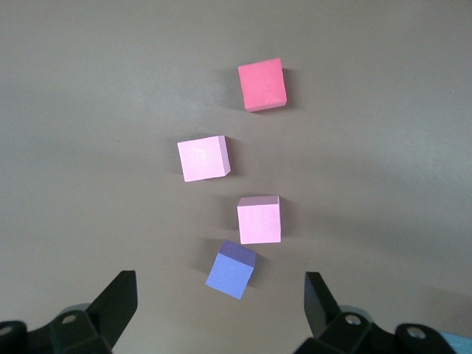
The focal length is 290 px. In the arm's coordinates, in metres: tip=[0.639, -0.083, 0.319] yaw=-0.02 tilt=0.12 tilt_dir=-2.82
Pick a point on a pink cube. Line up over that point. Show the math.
Pink cube: at (258, 212)
Spot straight below the gripper: (253, 192)
Error right in the picture ≈ 0.010 m
Error up in the picture ≈ -0.019 m
Picture right, in the arm's axes = (cos(yaw), sin(yaw)) = (cos(-0.02), sin(-0.02)) = (1.000, -0.020)
Picture up, in the arm's axes = (-sin(yaw), cos(yaw)) = (0.020, 1.000)
Move = error right × picture right + error up × picture up = 0.010 × (1.000, -0.020) + (-0.019) × (0.020, 1.000) = (0.010, -0.019) m
Target = tip + move = (0.639, -0.083) + (0.010, -0.019) = (0.649, -0.102) m
Length of the move = √(0.010² + (-0.019)²) = 0.021 m
Lined up before moving (within 0.02 m)? 0.021 ≥ 0.02, so no
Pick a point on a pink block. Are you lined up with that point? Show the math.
Pink block: at (262, 85)
Spot straight below the gripper: (253, 192)
Error right in the picture ≈ 0.019 m
Error up in the picture ≈ 0.162 m
Picture right, in the arm's axes = (cos(yaw), sin(yaw)) = (cos(-0.02), sin(-0.02)) = (1.000, -0.020)
Picture up, in the arm's axes = (-sin(yaw), cos(yaw)) = (0.020, 1.000)
Move = error right × picture right + error up × picture up = 0.019 × (1.000, -0.020) + 0.162 × (0.020, 1.000) = (0.022, 0.162) m
Target = tip + move = (0.639, -0.083) + (0.022, 0.162) = (0.661, 0.079) m
Length of the move = √(0.022² + 0.162²) = 0.163 m
Lined up (within 0.02 m)? 0.163 ≥ 0.02, so no
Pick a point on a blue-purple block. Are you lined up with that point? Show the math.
Blue-purple block: at (234, 262)
Spot straight below the gripper: (253, 192)
Error right in the picture ≈ -0.027 m
Error up in the picture ≈ -0.101 m
Picture right, in the arm's axes = (cos(yaw), sin(yaw)) = (cos(-0.02), sin(-0.02)) = (1.000, -0.020)
Picture up, in the arm's axes = (-sin(yaw), cos(yaw)) = (0.020, 1.000)
Move = error right × picture right + error up × picture up = -0.027 × (1.000, -0.020) + (-0.101) × (0.020, 1.000) = (-0.029, -0.100) m
Target = tip + move = (0.639, -0.083) + (-0.029, -0.100) = (0.610, -0.183) m
Length of the move = √((-0.029)² + (-0.100)²) = 0.104 m
Lined up (within 0.02 m)? 0.104 ≥ 0.02, so no
